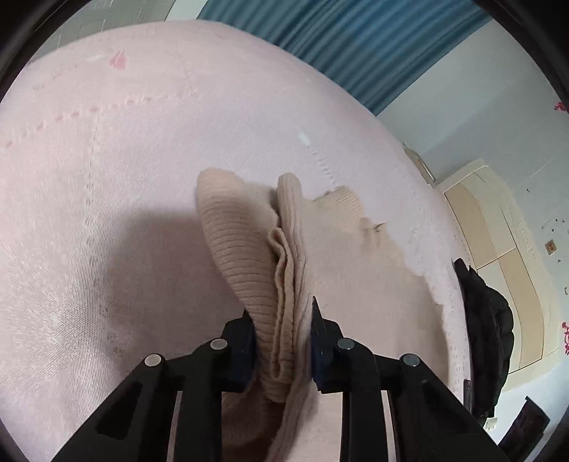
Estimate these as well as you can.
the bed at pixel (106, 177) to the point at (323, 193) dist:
0.248 metres
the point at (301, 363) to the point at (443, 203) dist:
1.633 metres
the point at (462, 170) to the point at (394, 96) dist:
0.888 metres
